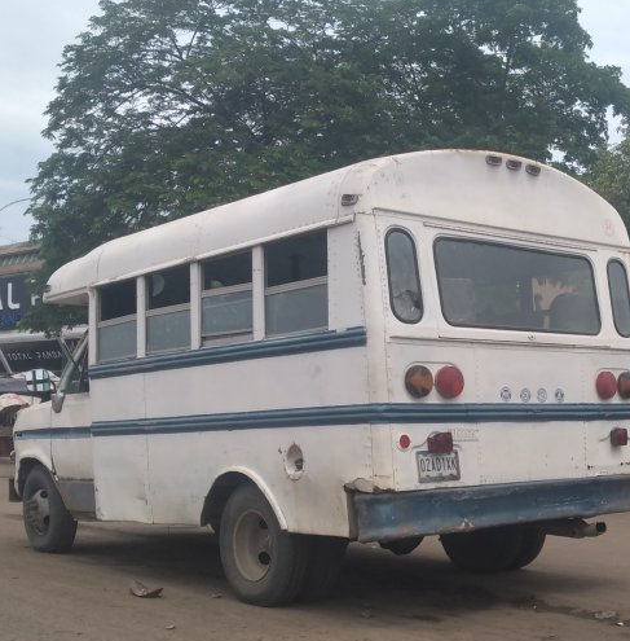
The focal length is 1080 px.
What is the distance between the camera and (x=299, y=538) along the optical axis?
289 inches

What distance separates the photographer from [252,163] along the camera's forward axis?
19.8 metres

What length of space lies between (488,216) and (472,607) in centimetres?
279

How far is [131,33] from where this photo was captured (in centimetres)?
2226

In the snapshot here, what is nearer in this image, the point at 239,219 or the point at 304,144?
the point at 239,219

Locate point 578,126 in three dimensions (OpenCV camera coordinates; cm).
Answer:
(571, -420, 2321)

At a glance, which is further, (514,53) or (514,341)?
(514,53)

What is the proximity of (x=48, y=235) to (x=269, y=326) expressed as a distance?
1571 cm

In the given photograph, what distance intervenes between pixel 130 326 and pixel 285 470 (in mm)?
2478

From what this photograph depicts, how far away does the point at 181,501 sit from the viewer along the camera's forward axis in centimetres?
834

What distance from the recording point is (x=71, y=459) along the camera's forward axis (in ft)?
32.7

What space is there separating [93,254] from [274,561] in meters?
3.63

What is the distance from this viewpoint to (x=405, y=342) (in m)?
6.82

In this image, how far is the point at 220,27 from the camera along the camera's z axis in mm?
22707

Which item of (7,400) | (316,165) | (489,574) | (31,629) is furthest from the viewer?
(7,400)

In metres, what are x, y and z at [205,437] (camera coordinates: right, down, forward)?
(-0.82, 0.87, 8.10)

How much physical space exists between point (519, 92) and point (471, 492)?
54.0 feet

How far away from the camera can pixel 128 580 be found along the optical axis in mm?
9033

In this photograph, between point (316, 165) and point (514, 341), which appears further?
point (316, 165)

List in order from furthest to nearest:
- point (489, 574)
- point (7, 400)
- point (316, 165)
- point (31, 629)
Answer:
point (7, 400), point (316, 165), point (489, 574), point (31, 629)

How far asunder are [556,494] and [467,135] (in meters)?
14.0

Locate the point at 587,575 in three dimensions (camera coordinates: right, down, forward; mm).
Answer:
(2296, 2144, 9031)

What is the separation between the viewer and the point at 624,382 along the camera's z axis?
8.09 m
